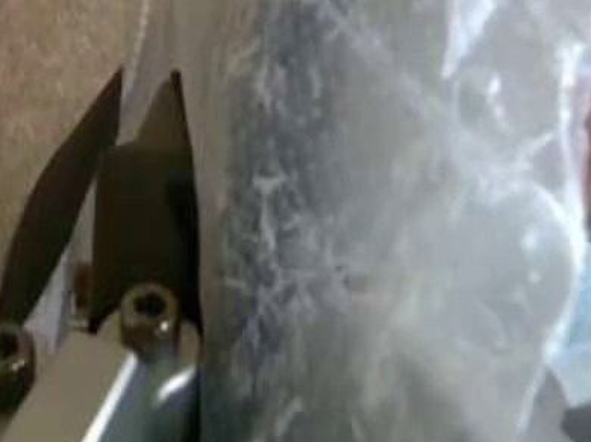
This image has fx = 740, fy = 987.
Query: Give me the depth of the spot at x=234, y=429. Measure in centimeters. Answer in a sentence.
Result: The depth at the spot at x=234, y=429 is 9.5 cm.
Query: How far from the camera would you say the spot at x=399, y=429 is in centimeters? Answer in a sentence.
Result: The range from the camera to the spot at x=399, y=429 is 8.8 cm.
Query: Can you tell how far the spot at x=555, y=288 is from the camera in centimeters? Answer in a sentence.
Result: The spot at x=555, y=288 lies at roughly 8.9 cm from the camera.
Query: I want to know how far the spot at x=131, y=345 is from the camera. Measure in centimeters. Answer in a sentence.
Result: The camera is separated from the spot at x=131, y=345 by 9.7 cm.
Query: From this vantage point, how far off is the spot at x=218, y=205 in centimeters? Answer in a sentence.
Result: The spot at x=218, y=205 appears at a camera distance of 9.7 cm.
Query: How far into the scene is the spot at x=373, y=312, counting from the camera in centimeters? Answer in a sentence.
Result: The depth of the spot at x=373, y=312 is 8.9 cm.
Query: Straight-line distance, the spot at x=234, y=429 to the spot at x=555, y=288 in centimeters? Answer in a sentence.
Result: The estimated distance from the spot at x=555, y=288 to the spot at x=234, y=429 is 3.9 cm.
Query: What distance separates the spot at x=312, y=388 from the camera in centimeters? Answer in a sentence.
Result: The estimated depth of the spot at x=312, y=388 from the camera is 9.1 cm.
